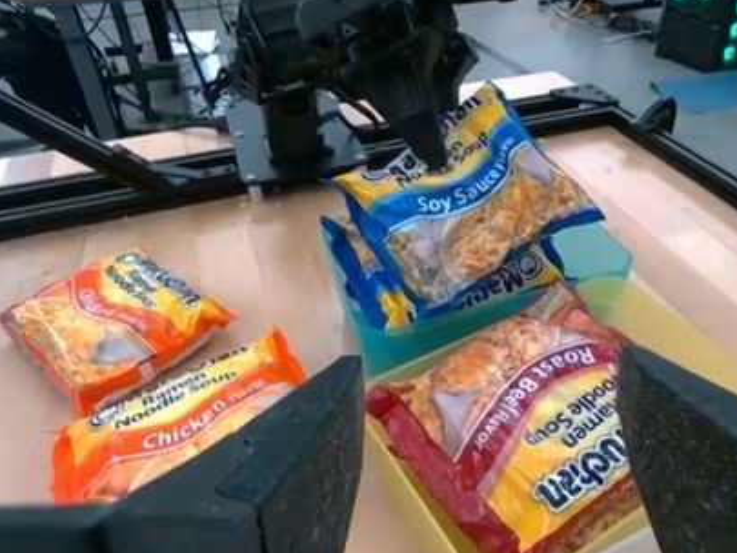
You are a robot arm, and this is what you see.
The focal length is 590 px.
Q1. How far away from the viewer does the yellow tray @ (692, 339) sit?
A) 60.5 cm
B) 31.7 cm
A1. B)

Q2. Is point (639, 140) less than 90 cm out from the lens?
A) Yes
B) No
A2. A)

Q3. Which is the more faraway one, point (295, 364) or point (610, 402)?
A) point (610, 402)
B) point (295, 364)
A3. B)

